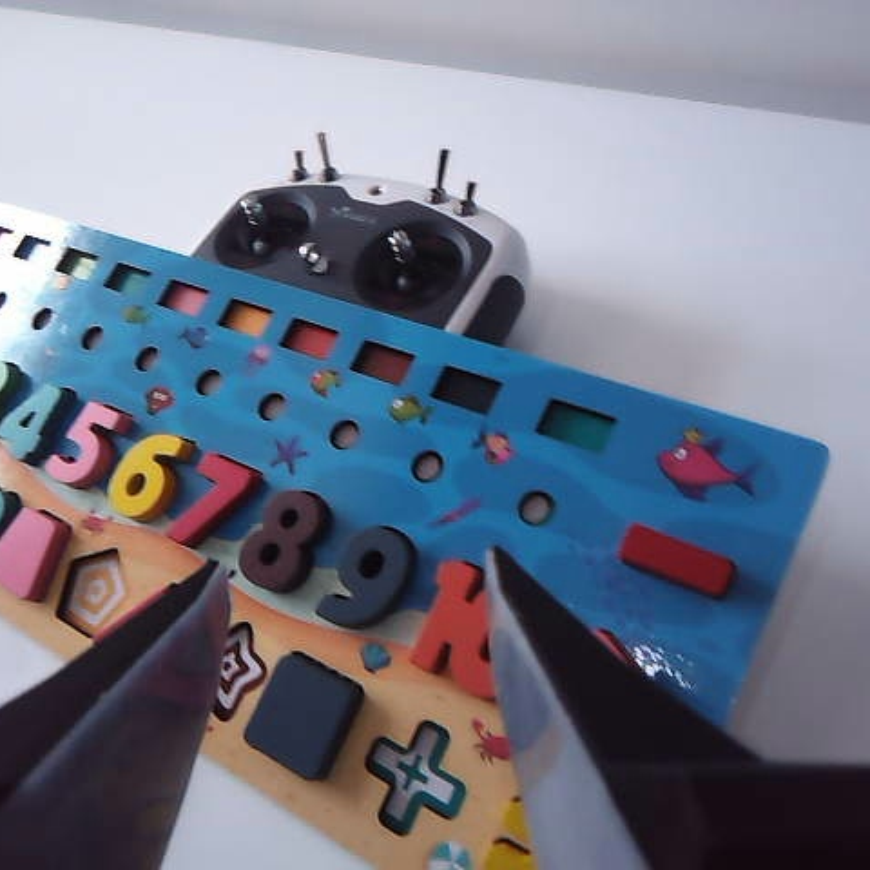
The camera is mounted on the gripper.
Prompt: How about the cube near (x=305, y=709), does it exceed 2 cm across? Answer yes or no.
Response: yes

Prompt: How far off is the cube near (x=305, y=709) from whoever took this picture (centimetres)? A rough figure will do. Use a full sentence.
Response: From the lens, the cube near (x=305, y=709) is about 28 cm away.

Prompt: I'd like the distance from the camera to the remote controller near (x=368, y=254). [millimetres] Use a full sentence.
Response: The distance from the camera to the remote controller near (x=368, y=254) is 375 mm.

